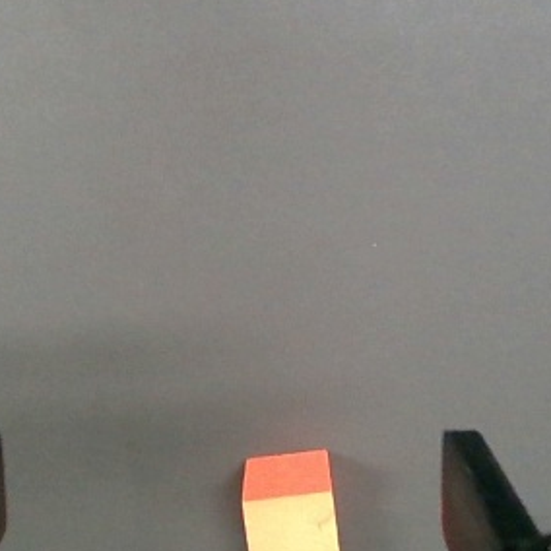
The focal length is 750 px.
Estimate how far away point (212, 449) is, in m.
0.556
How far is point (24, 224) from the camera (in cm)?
53.8
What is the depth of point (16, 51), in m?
0.523
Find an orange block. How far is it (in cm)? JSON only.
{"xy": [288, 489], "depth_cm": 50.6}
